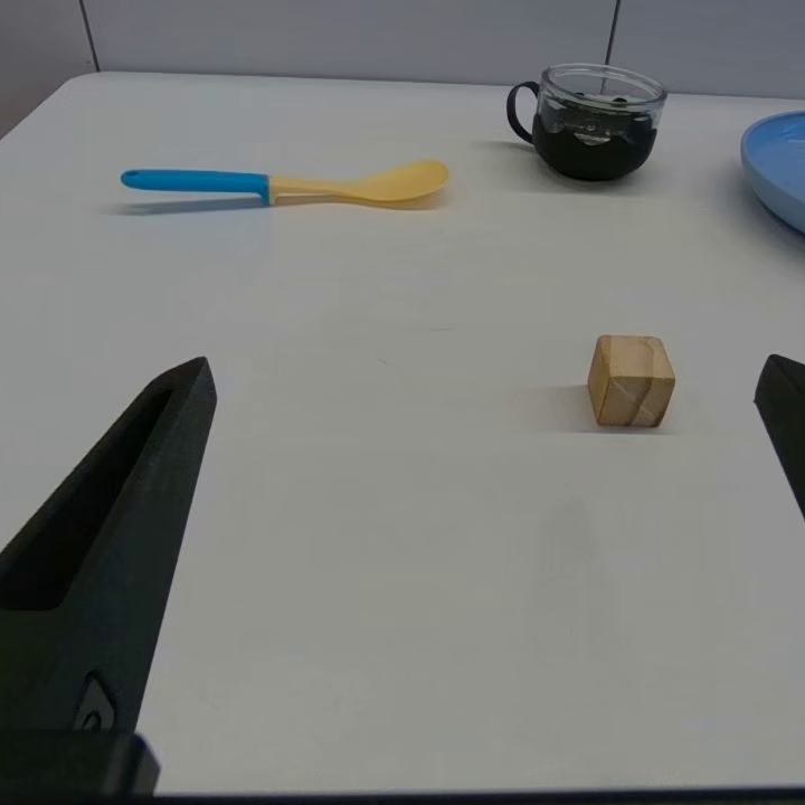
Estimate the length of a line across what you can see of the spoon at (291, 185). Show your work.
True span ≈ 16.6 cm
Endpoints: (140, 190), (446, 180)
Span in pixels = √((446 − 140)² + (190 − 180)²) = 306 px
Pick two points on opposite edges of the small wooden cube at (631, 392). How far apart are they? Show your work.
True span ≈ 3.5 cm
Endpoints: (631, 335), (631, 426)
Span in pixels = 426 − 335 = 91 px
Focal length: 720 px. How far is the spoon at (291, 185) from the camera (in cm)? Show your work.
Distance = focal length × true span ÷ span in pixels = 720 × 16.6 ÷ 306 = 39.1 cm
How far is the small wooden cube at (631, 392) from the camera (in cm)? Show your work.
Distance = focal length × true span ÷ span in pixels = 720 × 3.5 ÷ 91 = 27.7 cm
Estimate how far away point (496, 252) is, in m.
0.374
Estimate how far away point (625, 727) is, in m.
0.188
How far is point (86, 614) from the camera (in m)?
0.073
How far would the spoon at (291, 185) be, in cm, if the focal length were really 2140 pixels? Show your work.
Distance = focal length × true span ÷ span in pixels = 2140 × 16.6 ÷ 306 = 116.1 cm
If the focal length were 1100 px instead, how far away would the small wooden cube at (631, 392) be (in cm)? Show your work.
Distance = focal length × true span ÷ span in pixels = 1100 × 3.5 ÷ 91 = 42.3 cm
